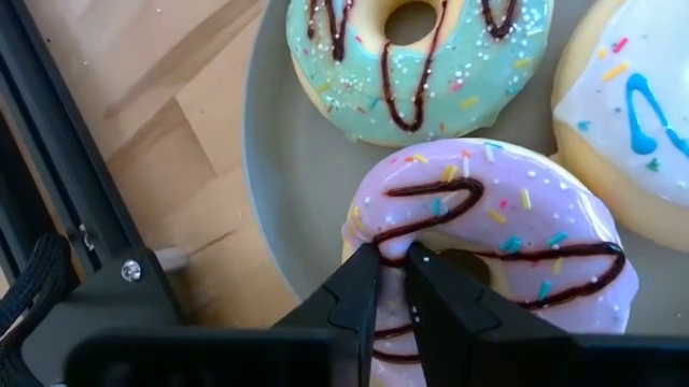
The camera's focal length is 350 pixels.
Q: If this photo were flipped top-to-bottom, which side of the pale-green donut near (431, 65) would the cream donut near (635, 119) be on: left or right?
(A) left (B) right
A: (B)
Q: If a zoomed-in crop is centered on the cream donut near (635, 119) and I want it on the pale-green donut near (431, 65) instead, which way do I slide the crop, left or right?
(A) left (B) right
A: (A)
